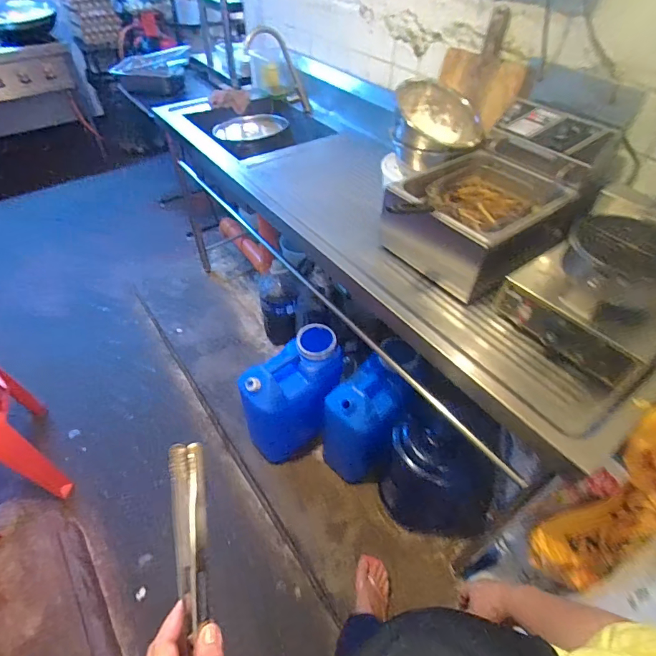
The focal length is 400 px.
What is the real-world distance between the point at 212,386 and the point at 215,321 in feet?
1.117

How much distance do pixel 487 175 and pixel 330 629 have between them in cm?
124.3

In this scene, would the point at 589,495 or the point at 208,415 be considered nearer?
the point at 589,495

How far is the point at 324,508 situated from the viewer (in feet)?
4.050

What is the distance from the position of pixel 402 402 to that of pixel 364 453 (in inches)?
10.20

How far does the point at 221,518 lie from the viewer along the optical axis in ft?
4.503

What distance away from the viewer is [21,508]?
1.323 metres

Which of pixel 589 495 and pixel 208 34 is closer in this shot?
pixel 589 495

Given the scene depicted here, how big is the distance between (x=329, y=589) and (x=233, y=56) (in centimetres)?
218.2

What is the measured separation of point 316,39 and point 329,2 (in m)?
0.147

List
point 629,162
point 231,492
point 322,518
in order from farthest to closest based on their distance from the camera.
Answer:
point 231,492 > point 322,518 > point 629,162

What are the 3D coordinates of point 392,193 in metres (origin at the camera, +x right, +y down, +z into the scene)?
(0.134, -0.278, 0.826)

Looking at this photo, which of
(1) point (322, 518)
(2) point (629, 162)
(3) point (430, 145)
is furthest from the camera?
(1) point (322, 518)

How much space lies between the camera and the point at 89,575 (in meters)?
1.142

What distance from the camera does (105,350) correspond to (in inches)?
70.94

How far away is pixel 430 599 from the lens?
1.162m

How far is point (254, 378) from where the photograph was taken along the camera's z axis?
1106mm

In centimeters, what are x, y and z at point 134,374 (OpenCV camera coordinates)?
(-80.6, 19.6, 166.7)

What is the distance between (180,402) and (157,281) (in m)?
0.729

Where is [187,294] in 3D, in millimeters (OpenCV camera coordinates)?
(-669, -159, 1908)

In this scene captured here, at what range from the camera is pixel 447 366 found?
28.94 inches

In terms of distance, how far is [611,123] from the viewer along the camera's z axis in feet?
2.579

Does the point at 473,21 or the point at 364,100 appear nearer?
the point at 473,21
